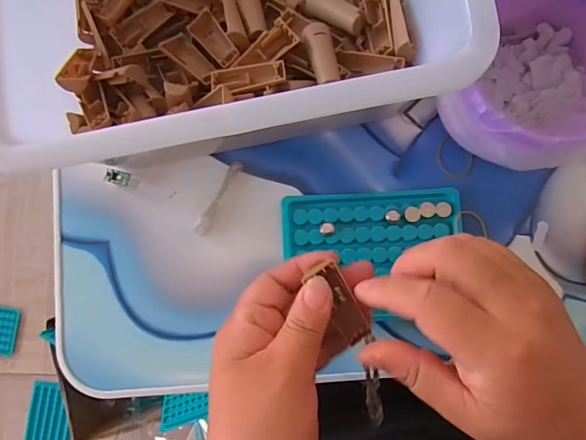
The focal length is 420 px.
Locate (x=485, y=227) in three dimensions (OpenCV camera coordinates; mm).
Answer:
(144, 5, 314)

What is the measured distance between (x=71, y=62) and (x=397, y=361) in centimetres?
30.0

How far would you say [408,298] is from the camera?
7.59 inches

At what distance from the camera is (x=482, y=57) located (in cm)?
21.9

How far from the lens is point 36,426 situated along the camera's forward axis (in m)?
0.843

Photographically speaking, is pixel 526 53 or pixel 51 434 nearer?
pixel 526 53

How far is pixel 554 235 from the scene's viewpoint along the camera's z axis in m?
0.313

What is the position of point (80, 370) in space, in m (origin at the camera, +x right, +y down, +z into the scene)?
(-0.162, 0.114, 0.320)

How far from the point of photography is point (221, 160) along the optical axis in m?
0.332

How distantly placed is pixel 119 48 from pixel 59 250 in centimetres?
16.6

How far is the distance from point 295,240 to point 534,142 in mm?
168

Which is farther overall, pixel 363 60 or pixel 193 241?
pixel 193 241

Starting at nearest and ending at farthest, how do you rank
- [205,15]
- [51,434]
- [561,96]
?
[561,96]
[205,15]
[51,434]

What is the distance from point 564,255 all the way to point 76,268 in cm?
37.2

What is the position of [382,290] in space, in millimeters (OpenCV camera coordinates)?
(44, 34, 205)

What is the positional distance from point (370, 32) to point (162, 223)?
21.0 cm

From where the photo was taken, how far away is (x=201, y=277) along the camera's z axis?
1.046 feet

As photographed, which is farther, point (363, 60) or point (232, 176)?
point (232, 176)

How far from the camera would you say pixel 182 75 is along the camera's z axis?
310 mm

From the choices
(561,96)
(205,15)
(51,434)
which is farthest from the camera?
(51,434)

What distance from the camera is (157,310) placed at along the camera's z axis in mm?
322

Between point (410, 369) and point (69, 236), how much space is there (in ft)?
0.902

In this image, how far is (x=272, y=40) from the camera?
0.289 metres
